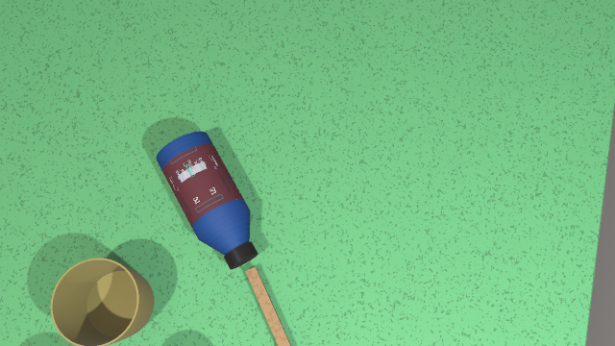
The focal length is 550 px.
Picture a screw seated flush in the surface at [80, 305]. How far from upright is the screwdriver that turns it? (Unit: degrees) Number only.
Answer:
84
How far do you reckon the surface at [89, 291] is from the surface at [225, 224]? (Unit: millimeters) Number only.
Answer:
156
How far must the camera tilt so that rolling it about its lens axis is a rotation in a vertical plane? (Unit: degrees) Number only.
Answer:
76
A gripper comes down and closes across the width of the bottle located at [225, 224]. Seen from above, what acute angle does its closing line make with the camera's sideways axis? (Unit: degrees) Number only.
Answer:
31
